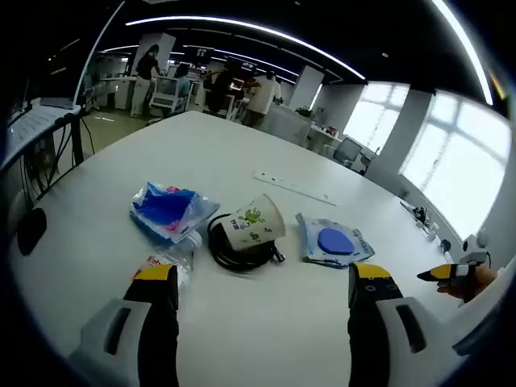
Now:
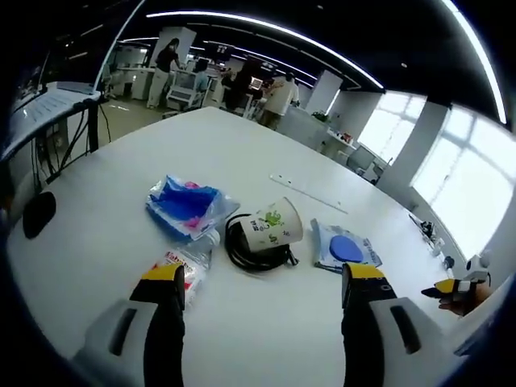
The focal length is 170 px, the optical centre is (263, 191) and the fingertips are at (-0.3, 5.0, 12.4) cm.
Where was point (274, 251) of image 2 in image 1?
[259, 249]
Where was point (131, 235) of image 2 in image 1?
[117, 243]
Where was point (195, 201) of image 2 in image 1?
[176, 205]
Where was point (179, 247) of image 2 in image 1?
[161, 251]
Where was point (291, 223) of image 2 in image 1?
[272, 219]
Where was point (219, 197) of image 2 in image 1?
[196, 198]
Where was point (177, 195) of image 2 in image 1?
[159, 200]
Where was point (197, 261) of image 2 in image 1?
[178, 264]
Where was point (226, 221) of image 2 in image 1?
[207, 222]
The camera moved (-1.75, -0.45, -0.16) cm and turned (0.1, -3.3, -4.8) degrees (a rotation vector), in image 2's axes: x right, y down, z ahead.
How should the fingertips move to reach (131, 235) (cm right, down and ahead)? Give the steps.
In image 1: (117, 243)
Lens distortion: too large to triangulate
Depth: about 18.2 cm
Right of the camera: about -18.9 cm
Down from the camera: about 6.4 cm
Offset = (right, down, depth) - fingertips = (-18.9, 6.4, 18.2) - (-0.3, 5.0, 12.4) = (-18.6, 1.4, 5.8) cm
If I closed now, would that point be between the fingertips? no
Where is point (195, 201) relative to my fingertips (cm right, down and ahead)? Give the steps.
In image 1: (176, 205)
Lens distortion: small
With the camera's turn undone = (176, 205) rotated by (-0.1, 3.3, 4.8) degrees = (187, 198)
Disparity in x = 187 - 195 = -8 px, too small to triangulate
Depth: about 22.3 cm
Right of the camera: about -9.5 cm
Down from the camera: about 1.5 cm
Offset = (right, down, depth) - fingertips = (-9.5, 1.5, 22.3) - (-0.3, 5.0, 12.4) = (-9.2, -3.5, 9.9) cm
If I closed now, would that point be between the fingertips? no
